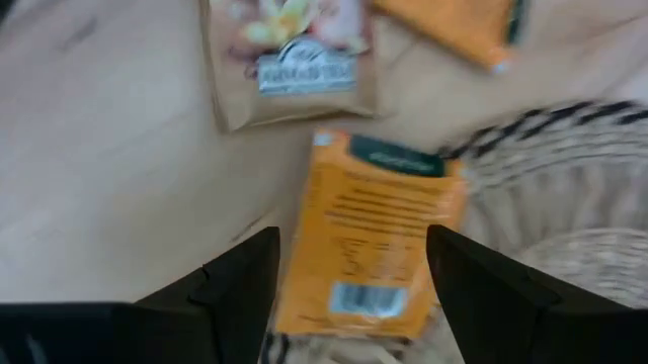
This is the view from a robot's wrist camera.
From where the picture was taken, the flat orange tea sachet @ (x=374, y=238) is about 0.119 meters away.
From where the picture was taken, the dark label @ (x=289, y=55) is about 0.110 meters away.
From where the picture was taken, the spot at pixel (x=60, y=20) is about 0.093 meters away.
From where the picture was taken, the spot at pixel (x=407, y=345) is about 0.139 meters away.
From where the picture was taken, the spot at pixel (x=270, y=151) is about 0.115 meters away.
From where the picture was taken, the spot at pixel (x=279, y=56) is about 0.109 meters away.
Of the spot at pixel (x=173, y=189) and the spot at pixel (x=564, y=63), the one with the larger depth is the spot at pixel (x=564, y=63).
Looking through the camera, the spot at pixel (x=389, y=173) is about 0.116 meters away.
